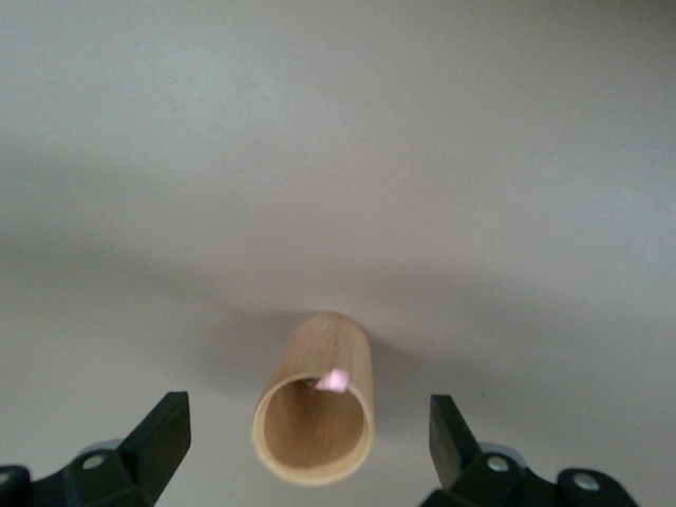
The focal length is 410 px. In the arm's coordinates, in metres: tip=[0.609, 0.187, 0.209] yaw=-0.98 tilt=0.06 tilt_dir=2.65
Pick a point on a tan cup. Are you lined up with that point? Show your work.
Tan cup: at (311, 433)
Spot straight below the gripper: (339, 286)
Gap right in the picture ≈ -0.020 m
Gap up in the picture ≈ -0.098 m
Picture right, in the arm's axes = (cos(yaw), sin(yaw)) = (cos(-0.98), sin(-0.98)) = (0.557, -0.830)
Picture up, in the arm's axes = (-sin(yaw), cos(yaw)) = (0.830, 0.557)
Move = gap right × picture right + gap up × picture up = -0.020 × (0.557, -0.830) + (-0.098) × (0.830, 0.557) = (-0.092, -0.038) m
Target = tip + move = (0.609, 0.187) + (-0.092, -0.038) = (0.517, 0.149) m
Distance to move = √((-0.092)² + (-0.038)²) = 0.100 m
Lined up (within 0.02 m)? 0.100 ≥ 0.02, so no
